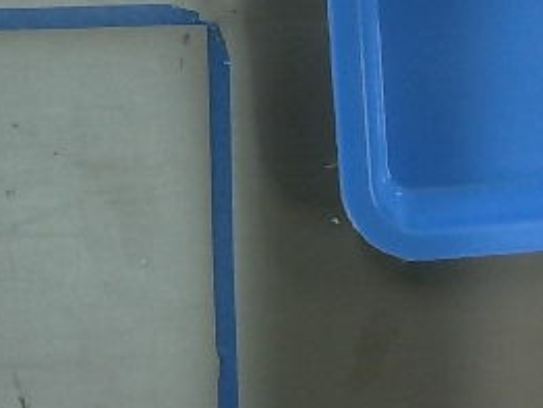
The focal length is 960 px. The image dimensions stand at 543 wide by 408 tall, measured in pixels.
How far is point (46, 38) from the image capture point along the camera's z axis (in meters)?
0.436

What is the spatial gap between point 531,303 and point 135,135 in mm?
211

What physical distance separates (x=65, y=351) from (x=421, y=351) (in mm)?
177

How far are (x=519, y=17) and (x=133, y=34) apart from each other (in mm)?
178

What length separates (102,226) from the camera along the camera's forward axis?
0.465 metres

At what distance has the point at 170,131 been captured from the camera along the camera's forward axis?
45.1 centimetres

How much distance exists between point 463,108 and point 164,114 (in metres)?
0.140

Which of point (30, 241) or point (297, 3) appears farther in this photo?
point (30, 241)

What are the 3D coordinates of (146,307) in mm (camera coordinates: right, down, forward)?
(-62, 50, 479)

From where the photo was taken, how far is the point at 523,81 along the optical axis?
17.63 inches

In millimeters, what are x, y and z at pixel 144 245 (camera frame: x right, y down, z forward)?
(-62, 20, 469)

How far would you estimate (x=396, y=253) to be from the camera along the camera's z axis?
17.36 inches

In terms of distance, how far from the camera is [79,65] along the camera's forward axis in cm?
44.0

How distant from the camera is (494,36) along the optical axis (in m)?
0.440

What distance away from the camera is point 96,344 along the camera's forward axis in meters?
0.484

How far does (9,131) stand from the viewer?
449 mm

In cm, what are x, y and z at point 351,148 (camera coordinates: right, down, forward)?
(3.5, -2.5, 42.4)

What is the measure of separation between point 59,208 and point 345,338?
0.154 meters

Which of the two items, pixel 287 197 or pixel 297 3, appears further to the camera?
pixel 287 197

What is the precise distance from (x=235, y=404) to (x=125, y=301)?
7.7cm
